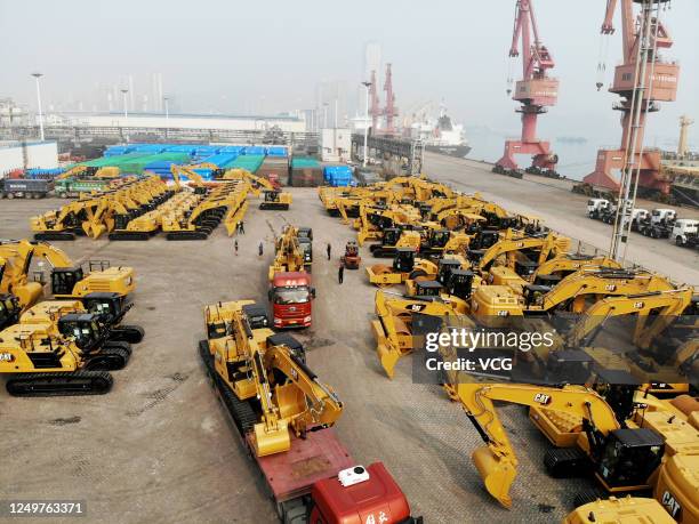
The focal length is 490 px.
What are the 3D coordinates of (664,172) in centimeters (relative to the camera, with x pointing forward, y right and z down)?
(6234, 4028, -1141)

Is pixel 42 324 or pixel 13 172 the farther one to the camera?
pixel 13 172

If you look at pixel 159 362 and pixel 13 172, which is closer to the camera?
pixel 159 362

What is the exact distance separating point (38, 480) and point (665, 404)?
17325 millimetres

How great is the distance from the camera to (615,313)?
17.3 m

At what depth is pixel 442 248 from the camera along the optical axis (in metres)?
33.4

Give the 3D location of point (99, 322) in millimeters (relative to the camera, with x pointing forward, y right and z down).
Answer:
(17938, -9192, 2230)

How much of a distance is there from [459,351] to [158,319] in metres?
13.8

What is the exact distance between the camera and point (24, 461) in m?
13.2

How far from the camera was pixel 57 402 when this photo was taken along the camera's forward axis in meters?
16.0

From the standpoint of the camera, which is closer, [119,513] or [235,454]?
[119,513]

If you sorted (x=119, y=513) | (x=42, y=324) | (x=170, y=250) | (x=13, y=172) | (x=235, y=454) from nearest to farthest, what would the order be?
(x=119, y=513)
(x=235, y=454)
(x=42, y=324)
(x=170, y=250)
(x=13, y=172)

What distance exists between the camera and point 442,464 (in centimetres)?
1343

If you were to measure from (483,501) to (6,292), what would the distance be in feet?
75.3

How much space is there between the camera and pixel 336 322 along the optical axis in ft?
74.8

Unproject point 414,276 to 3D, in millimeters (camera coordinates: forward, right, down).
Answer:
(27250, 3611, 831)

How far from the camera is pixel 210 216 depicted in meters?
43.5

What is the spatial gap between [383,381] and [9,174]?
222 feet

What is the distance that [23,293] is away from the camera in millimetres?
22328

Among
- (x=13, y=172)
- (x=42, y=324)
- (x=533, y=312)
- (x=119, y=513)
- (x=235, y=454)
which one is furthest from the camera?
(x=13, y=172)

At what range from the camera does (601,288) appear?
1992cm

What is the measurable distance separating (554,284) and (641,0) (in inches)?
718

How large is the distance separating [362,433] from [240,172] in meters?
47.5
